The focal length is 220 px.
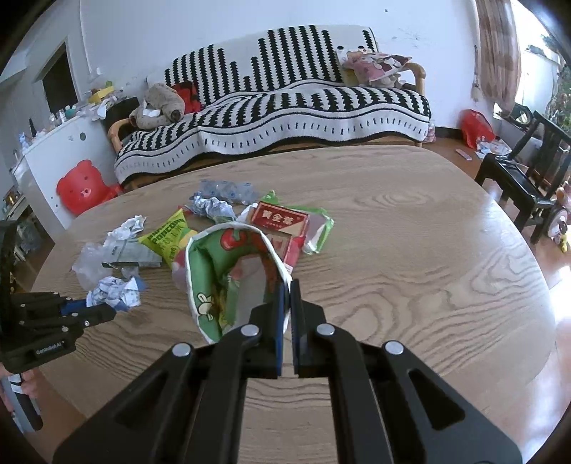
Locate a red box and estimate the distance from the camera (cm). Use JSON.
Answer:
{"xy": [280, 219], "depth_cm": 22.5}

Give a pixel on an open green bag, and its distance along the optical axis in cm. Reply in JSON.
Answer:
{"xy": [228, 271], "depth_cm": 14.7}

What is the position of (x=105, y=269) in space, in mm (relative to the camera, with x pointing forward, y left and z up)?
(242, 273, -52)

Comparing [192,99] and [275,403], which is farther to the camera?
[192,99]

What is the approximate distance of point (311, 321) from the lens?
0.281ft

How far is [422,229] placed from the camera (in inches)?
9.98

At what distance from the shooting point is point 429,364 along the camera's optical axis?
0.463 feet

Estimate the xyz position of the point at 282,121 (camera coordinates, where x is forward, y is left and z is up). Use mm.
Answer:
(815, 17, 464)

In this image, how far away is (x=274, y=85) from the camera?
3.616ft

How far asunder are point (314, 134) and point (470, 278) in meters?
0.812

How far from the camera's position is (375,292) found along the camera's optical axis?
0.679 ft

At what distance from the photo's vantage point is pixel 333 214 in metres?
0.300

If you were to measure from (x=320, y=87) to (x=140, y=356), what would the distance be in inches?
54.79

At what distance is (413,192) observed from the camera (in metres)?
0.310

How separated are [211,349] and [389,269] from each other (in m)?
0.208

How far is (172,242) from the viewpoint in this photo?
250mm

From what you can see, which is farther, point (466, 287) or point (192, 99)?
point (192, 99)

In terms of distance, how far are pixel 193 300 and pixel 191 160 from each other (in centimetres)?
95.5

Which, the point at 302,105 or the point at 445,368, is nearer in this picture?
the point at 445,368
